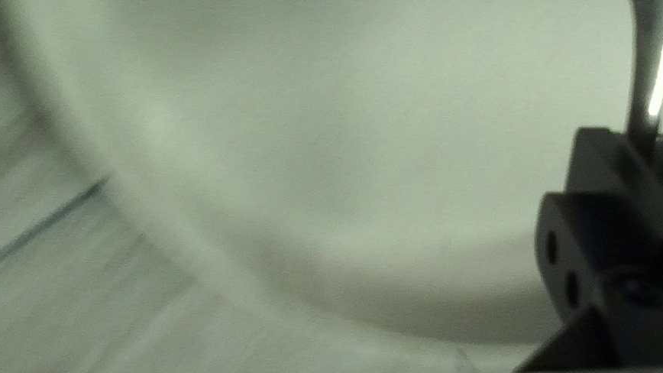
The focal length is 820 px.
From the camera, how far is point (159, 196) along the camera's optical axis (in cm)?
22.2

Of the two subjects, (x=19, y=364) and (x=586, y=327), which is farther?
(x=19, y=364)

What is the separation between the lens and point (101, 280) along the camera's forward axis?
241 millimetres

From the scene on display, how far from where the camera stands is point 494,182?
0.764 ft

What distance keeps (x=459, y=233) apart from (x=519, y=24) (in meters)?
0.063

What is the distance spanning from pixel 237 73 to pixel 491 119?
0.228ft

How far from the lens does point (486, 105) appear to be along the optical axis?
22.2 centimetres

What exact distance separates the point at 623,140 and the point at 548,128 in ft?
0.265

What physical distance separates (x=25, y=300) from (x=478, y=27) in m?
0.152

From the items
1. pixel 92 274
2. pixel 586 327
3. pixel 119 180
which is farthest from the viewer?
pixel 92 274

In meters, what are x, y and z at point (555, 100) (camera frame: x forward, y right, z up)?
(0.222, 0.060, 0.023)

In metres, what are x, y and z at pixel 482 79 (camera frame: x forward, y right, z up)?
(0.218, 0.040, 0.028)

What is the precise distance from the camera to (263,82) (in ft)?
0.703

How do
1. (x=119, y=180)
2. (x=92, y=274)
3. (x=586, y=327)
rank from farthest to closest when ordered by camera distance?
(x=92, y=274) > (x=119, y=180) > (x=586, y=327)

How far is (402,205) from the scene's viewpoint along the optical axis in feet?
0.770

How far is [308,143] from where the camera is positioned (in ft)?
0.733

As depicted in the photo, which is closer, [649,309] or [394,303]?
[649,309]

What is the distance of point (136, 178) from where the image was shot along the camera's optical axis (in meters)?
0.218

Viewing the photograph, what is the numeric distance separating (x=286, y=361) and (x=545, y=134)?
105mm

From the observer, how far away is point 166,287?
24.4 centimetres

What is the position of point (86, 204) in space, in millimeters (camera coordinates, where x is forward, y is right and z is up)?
(229, -69, -5)

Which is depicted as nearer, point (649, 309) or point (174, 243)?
point (649, 309)

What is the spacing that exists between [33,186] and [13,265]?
2.8 centimetres
